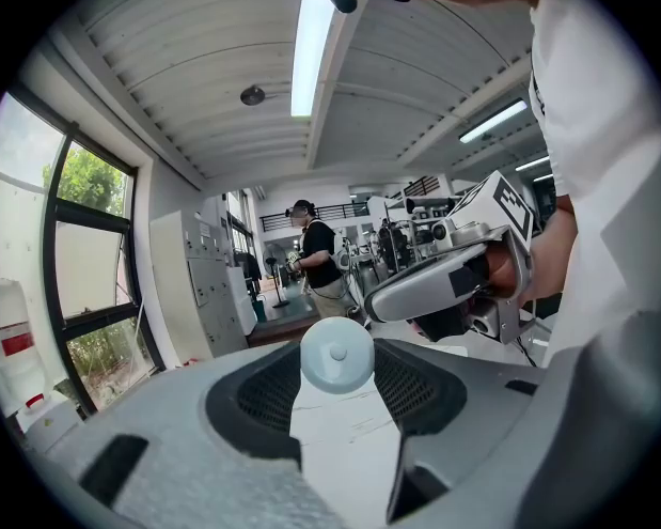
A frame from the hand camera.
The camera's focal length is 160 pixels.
How far apart are point (301, 135) and the pale disc at (336, 354) in real space, point to point in m? Answer: About 2.70 m.
How far apart are point (349, 213) and point (466, 352) in real space, point to point in m? Answer: About 5.27 m.
How far apart are point (247, 257) and point (343, 205) in real space, point to point in m? Answer: About 3.41 m.
How far apart are point (360, 146) and point (380, 319) in real space, point to point in m? Answer: About 3.16 m.
Give the depth of the pale disc at (336, 354) relative to the camera. Report lengths in m. Answer: It's roughly 0.09 m from the lens.
